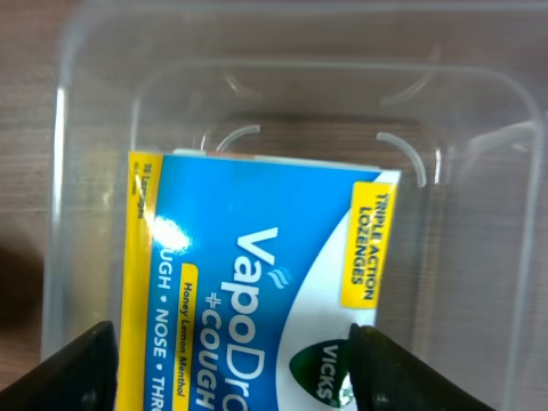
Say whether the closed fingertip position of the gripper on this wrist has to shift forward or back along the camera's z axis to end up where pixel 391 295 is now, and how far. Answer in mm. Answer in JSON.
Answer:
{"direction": "forward", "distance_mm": 88}

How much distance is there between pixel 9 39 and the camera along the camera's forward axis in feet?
0.628

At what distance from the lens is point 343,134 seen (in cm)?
18.0

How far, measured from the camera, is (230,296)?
107 millimetres

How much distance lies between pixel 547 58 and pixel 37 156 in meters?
0.254

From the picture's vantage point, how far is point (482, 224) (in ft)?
0.581

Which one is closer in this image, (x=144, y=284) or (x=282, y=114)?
(x=144, y=284)

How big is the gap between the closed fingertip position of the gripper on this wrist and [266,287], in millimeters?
17

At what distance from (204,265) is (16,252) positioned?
15.6 centimetres

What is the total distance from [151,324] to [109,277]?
0.099 meters

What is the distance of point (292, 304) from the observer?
0.342 feet

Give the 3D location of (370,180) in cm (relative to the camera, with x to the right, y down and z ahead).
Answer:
(2.6, -0.7, 10.4)

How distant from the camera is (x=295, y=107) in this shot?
0.593 ft

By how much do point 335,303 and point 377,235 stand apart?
2.2 cm

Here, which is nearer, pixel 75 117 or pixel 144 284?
pixel 144 284

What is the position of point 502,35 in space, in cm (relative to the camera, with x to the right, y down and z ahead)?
(10.1, -7.5, 17.2)

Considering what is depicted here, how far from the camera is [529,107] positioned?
17.3cm

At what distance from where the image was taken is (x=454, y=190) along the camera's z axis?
0.581 feet

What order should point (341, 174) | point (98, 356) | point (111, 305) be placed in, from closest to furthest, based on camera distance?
point (98, 356) < point (341, 174) < point (111, 305)

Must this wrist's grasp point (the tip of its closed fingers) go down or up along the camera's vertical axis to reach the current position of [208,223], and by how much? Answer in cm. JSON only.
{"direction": "up", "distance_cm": 2.9}

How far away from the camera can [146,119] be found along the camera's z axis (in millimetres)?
187

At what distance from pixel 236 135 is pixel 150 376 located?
116mm

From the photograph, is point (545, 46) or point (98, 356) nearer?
point (98, 356)

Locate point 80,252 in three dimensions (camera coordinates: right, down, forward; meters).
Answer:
(-0.106, 0.026, 0.194)

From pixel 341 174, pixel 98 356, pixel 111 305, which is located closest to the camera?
pixel 98 356

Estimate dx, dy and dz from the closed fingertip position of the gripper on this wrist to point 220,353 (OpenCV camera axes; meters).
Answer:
(-0.007, 0.009, 0.012)

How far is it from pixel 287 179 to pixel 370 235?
0.027 metres
